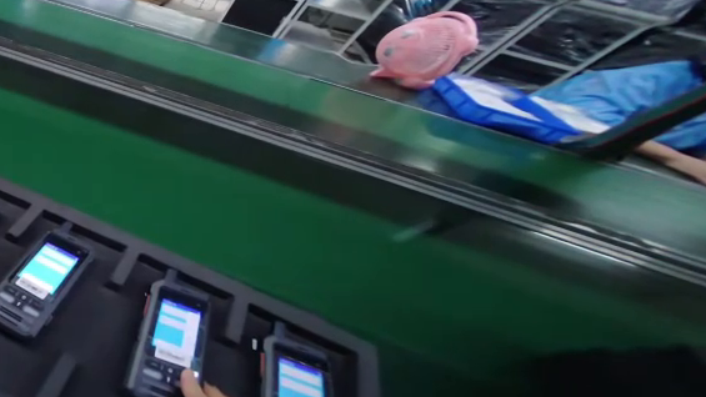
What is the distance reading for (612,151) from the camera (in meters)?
1.633

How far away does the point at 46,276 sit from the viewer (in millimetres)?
320

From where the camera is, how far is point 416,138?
5.334ft

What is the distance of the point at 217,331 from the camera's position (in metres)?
0.412

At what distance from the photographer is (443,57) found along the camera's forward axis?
1.472 meters
